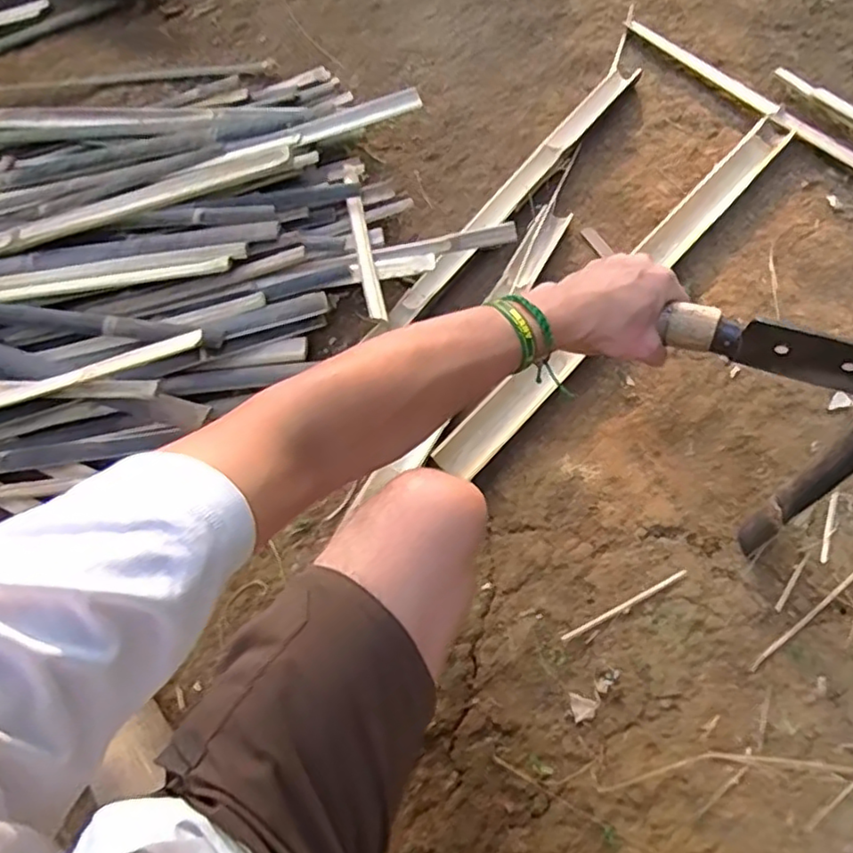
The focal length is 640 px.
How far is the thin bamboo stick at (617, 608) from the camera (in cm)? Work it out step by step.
Opposite edges: (562, 641), (687, 573)
True span ≈ 18.1 cm
Apparent span = √((687 − 562)² + (641 − 573)²) = 142 px
Depth = focal length × true span / apparent span = 640 × 18.1 / 142 = 81.6 cm
